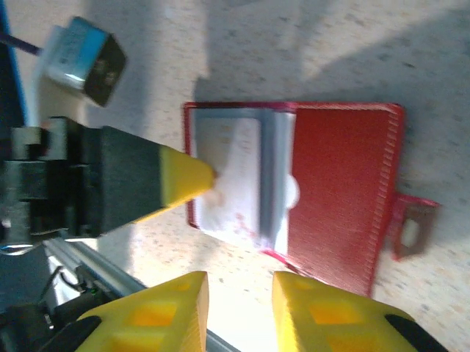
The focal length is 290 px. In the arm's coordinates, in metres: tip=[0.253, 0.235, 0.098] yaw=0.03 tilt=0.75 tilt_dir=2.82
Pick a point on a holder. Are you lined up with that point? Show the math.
Holder: pixel (338, 183)
Spot straight below the gripper: (340, 217)
Error right in the picture ~ -0.002 m
Error up in the picture ~ 0.018 m
Picture right, in the arm's axes = (cos(yaw), sin(yaw)) = (cos(0.03), sin(0.03)) = (1.000, 0.030)
Picture up, in the arm's axes = (-sin(yaw), cos(yaw)) = (-0.030, 1.000)
Move = error right * picture right + error up * picture up = -0.002 * (1.000, 0.030) + 0.018 * (-0.030, 1.000) = (-0.003, 0.018) m
Target = tip + move = (0.253, 0.235) + (-0.003, 0.018) = (0.250, 0.253) m
Distance to move = sqrt((-0.003)**2 + 0.018**2) = 0.018 m
Lined up (within 0.02 m)? 0.018 < 0.02, so yes
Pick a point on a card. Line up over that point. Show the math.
Card: pixel (228, 183)
Spot straight below the gripper: (340, 217)
Error right in the picture ~ -0.077 m
Error up in the picture ~ 0.007 m
Picture right, in the arm's axes = (cos(yaw), sin(yaw)) = (cos(0.03), sin(0.03)) = (1.000, 0.030)
Picture up, in the arm's axes = (-sin(yaw), cos(yaw)) = (-0.030, 1.000)
Move = error right * picture right + error up * picture up = -0.077 * (1.000, 0.030) + 0.007 * (-0.030, 1.000) = (-0.077, 0.005) m
Target = tip + move = (0.253, 0.235) + (-0.077, 0.005) = (0.176, 0.240) m
Distance to move = sqrt((-0.077)**2 + 0.005**2) = 0.077 m
Lined up to begin with (within 0.02 m)? 0.077 >= 0.02, so no
